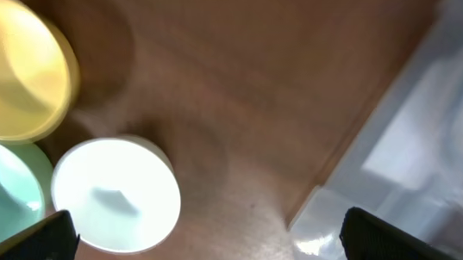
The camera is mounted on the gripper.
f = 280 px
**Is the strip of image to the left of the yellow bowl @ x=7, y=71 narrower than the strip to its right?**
yes

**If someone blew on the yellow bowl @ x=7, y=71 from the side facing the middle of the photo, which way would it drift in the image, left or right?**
left

